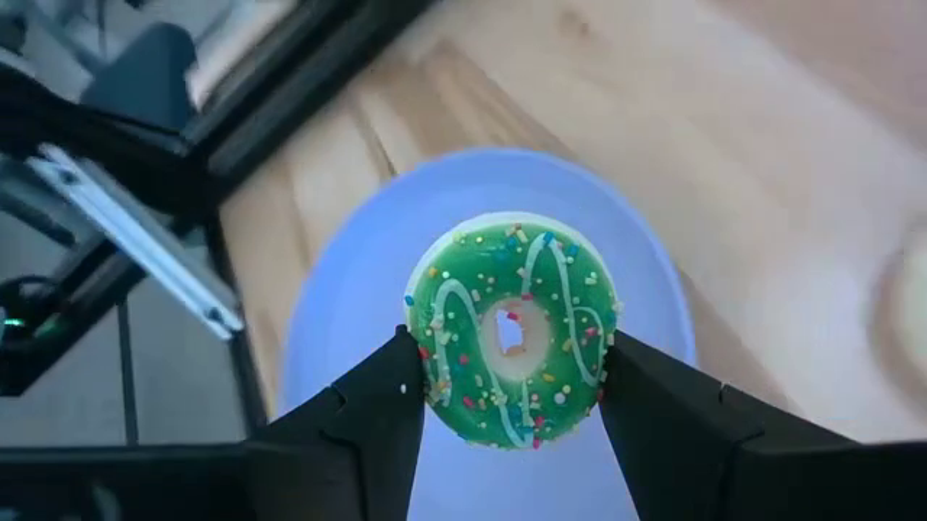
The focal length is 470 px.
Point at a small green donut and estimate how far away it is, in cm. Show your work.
Pixel: (513, 268)
Endpoints: (482, 443), (531, 215)
Size in the image = sqrt((531 - 482)^2 + (443 - 215)^2) = 233 px
Actual size ≈ 4.7 cm
Depth = focal length * actual size / size in the image = 470 * 4.7 / 233 = 9.5 cm
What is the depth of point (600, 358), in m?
0.10
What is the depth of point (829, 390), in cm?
15.7
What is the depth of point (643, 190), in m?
0.21
